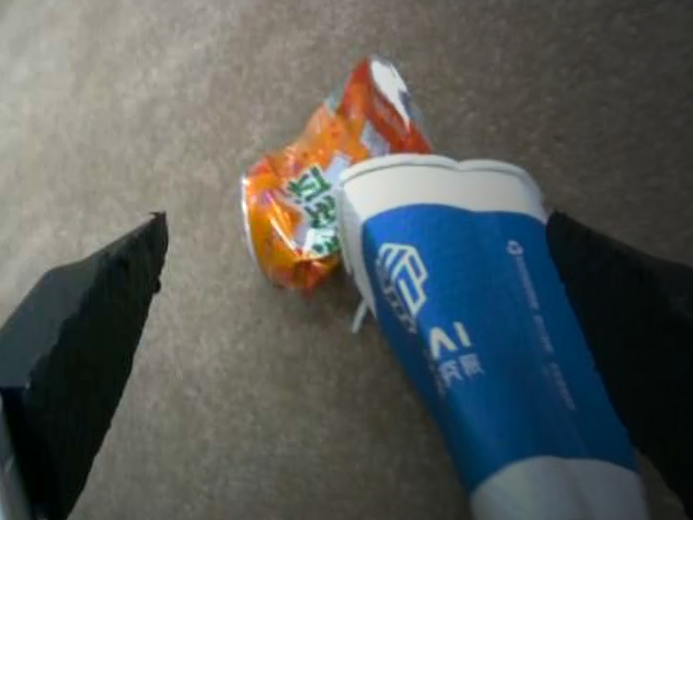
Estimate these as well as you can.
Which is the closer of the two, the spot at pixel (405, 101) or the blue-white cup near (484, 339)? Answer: blue-white cup near (484, 339)
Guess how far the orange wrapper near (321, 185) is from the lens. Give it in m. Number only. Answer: 0.258
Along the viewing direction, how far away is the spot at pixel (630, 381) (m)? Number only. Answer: 0.099
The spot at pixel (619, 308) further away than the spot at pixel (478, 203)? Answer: nope
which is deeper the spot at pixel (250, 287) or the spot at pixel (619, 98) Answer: spot at pixel (250, 287)
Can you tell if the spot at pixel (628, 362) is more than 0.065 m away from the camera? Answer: yep
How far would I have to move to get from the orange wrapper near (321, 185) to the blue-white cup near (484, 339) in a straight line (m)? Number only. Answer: 0.124
